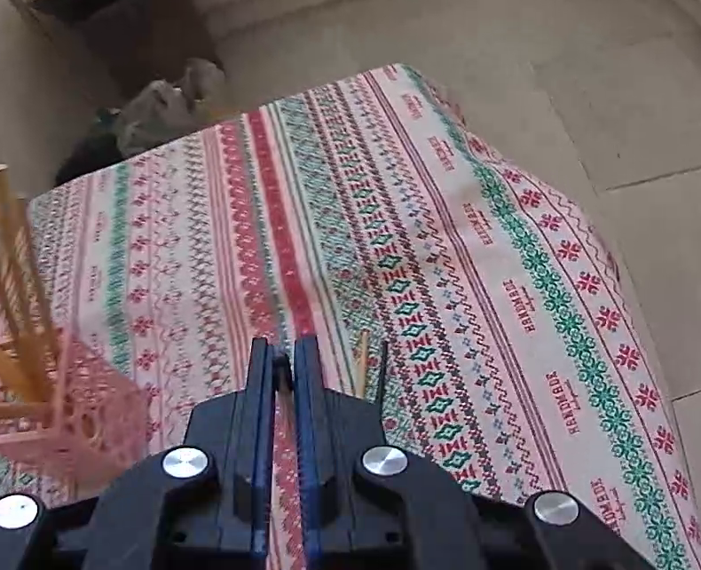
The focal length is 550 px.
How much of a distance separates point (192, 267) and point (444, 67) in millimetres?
662

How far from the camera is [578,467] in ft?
0.880

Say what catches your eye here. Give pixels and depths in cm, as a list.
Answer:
- basket [81,416]: 27.9 cm

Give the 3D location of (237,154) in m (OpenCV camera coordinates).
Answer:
(-0.101, -0.118, 0.475)

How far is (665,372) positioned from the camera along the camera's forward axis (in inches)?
20.51

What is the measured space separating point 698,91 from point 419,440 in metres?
0.754

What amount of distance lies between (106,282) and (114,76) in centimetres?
67.5

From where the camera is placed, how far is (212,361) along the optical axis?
0.369 metres

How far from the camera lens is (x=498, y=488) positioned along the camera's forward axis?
0.905 ft

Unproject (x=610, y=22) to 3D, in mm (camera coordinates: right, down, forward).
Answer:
(495, -459, 839)

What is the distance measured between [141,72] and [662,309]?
0.918m

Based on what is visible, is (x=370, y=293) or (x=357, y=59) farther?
(x=357, y=59)

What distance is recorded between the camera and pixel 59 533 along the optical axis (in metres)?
0.065

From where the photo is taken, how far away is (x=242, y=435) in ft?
0.290

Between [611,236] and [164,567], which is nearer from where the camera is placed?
[164,567]

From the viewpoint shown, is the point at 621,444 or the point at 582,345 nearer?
the point at 621,444

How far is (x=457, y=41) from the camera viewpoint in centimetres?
91.6

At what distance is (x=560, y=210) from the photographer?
367mm
